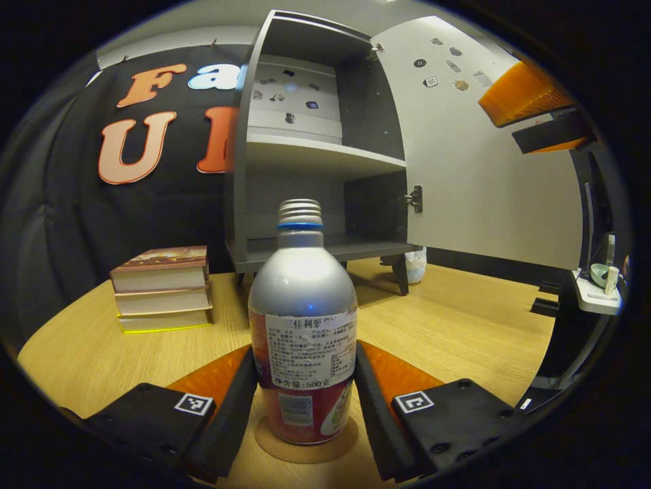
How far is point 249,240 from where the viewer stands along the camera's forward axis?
1.687ft

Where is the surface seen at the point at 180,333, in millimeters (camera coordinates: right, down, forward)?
(-245, 175, 281)

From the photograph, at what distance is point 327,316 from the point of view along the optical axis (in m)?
0.090

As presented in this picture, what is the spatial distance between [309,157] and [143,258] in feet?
1.304

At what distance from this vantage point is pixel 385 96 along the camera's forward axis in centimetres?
43.4

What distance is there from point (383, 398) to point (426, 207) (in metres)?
0.401

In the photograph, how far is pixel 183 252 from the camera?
1.316ft

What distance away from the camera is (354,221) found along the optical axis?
616 millimetres

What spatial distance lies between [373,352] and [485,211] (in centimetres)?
32.5

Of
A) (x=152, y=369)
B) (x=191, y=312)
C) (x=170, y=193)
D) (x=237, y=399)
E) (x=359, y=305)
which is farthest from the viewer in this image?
(x=170, y=193)

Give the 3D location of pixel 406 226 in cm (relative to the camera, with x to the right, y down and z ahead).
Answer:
(17.9, -4.5, 45.2)

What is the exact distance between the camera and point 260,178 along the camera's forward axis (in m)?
0.514

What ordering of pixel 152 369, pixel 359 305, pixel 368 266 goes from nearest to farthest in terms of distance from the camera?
1. pixel 152 369
2. pixel 359 305
3. pixel 368 266

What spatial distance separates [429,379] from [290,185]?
0.564m

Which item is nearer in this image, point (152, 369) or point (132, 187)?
point (152, 369)

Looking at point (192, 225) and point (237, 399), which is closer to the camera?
point (237, 399)

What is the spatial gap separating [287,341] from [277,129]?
0.641 metres

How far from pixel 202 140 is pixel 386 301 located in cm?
78.0

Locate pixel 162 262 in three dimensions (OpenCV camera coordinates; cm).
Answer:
(-28.4, 3.5, 30.1)

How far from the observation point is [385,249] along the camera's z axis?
15.23 inches

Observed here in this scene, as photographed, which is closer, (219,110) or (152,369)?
(152,369)

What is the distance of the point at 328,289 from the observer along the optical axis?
95 millimetres

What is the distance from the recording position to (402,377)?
0.086m
